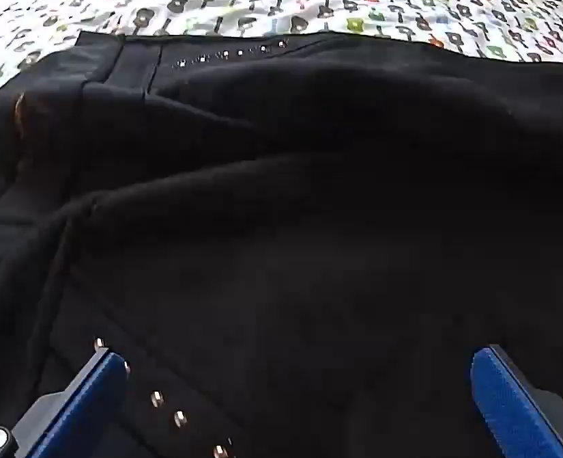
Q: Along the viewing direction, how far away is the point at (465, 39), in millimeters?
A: 385 millimeters.
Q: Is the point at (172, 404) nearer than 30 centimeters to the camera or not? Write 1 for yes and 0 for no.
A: 1
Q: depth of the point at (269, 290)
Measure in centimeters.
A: Its depth is about 17.5 centimeters.
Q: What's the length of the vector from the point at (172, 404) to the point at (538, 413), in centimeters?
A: Straight line: 12.4 centimeters.
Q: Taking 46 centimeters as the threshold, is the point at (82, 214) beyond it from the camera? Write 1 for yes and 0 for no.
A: 0
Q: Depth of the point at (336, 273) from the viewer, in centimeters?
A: 17.8 centimeters from the camera.
